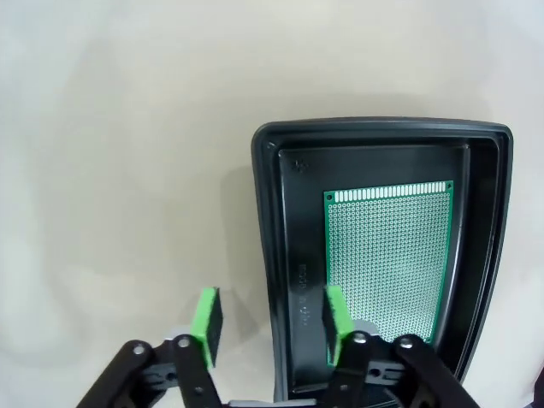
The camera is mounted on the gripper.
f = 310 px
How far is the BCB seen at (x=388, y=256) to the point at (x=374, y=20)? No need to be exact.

132 millimetres

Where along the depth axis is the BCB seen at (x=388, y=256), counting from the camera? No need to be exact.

169 millimetres

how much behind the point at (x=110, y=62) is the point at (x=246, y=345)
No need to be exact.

47 millimetres

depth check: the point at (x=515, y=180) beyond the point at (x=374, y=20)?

Yes

